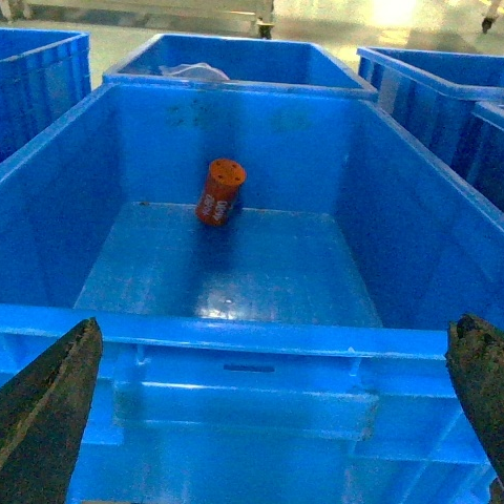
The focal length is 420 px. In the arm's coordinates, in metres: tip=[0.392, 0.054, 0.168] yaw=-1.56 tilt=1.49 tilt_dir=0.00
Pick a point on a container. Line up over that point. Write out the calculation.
Container: pixel (246, 338)
Going straight down, the gripper lands at: (236, 473)
Gap right in the image ≈ 0.002 m
Gap up in the image ≈ 0.042 m
Image right, in the arm's axes = (cos(yaw), sin(yaw)) = (cos(-1.56), sin(-1.56)) = (0.011, -1.000)
Image up, in the arm's axes = (-sin(yaw), cos(yaw)) = (1.000, 0.011)
Move = gap right · image right + gap up · image up = 0.002 · (0.011, -1.000) + 0.042 · (1.000, 0.011) = (0.042, -0.002) m
Target = tip + move = (0.392, 0.054) + (0.042, -0.002) = (0.434, 0.052) m
Length of the move = √(0.042² + (-0.002)²) = 0.042 m
Lined up before the move (within 0.02 m)? 0.042 ≥ 0.02, so no
